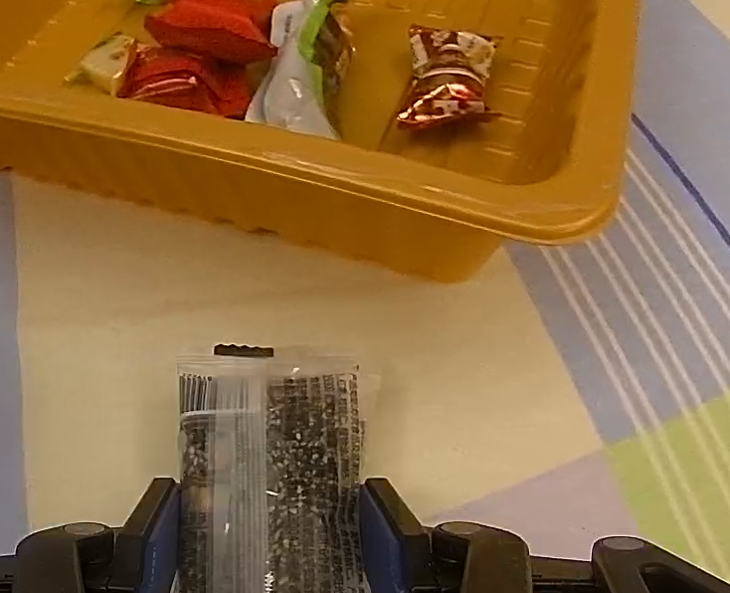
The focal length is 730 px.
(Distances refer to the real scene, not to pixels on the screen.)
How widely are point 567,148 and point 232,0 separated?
0.155 meters

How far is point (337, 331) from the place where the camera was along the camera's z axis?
0.677ft

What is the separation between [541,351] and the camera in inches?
7.88

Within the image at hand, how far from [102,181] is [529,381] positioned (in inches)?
5.74

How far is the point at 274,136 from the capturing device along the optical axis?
0.159m

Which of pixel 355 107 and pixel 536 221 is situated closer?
pixel 536 221

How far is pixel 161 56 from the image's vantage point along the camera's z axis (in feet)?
0.818

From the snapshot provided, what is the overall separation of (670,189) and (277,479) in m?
0.167

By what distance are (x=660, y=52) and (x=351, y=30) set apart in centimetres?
12.8

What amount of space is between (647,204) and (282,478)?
0.507ft

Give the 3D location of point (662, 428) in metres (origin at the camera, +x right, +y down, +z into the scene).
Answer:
(0.079, 0.034, 0.184)

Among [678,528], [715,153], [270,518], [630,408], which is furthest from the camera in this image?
[715,153]

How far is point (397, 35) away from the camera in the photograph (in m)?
0.285

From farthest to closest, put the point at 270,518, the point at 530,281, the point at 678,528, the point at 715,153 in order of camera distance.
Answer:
the point at 715,153 > the point at 530,281 > the point at 678,528 > the point at 270,518

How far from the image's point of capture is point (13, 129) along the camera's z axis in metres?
0.208

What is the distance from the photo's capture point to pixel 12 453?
186mm

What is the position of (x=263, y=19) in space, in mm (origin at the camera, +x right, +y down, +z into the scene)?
(-36, -103, 261)

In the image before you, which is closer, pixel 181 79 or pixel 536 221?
pixel 536 221

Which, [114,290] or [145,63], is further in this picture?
[145,63]

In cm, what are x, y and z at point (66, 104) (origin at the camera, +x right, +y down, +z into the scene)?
(-7.3, -4.8, 17.1)

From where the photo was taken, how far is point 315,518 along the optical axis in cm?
13.8

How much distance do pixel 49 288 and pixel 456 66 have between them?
15.3 centimetres

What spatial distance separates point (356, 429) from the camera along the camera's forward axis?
149mm
